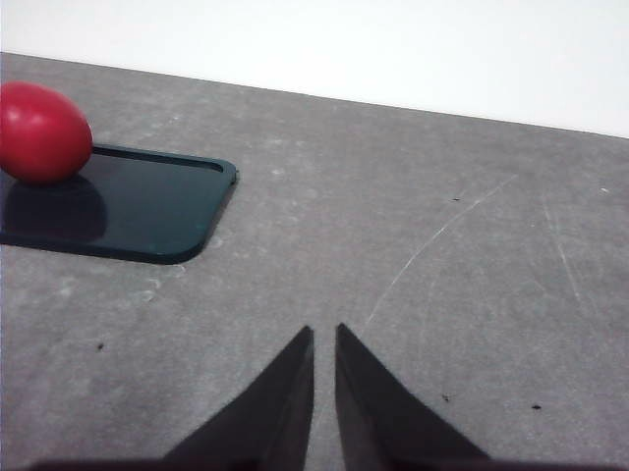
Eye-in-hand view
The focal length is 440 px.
Camera distance of the surface at (76,299)?
Answer:
0.276 m
Depth of the surface at (337,457) from the viewer?
Answer:
0.212 m
how far apart the surface at (547,402) and the surface at (337,457)
Answer:
0.131 m
What's the depth of the surface at (547,402) in this frame?
Answer:
0.257 m
Between the surface at (249,243) and the surface at (258,47), what's closest to the camera?
Answer:
the surface at (249,243)
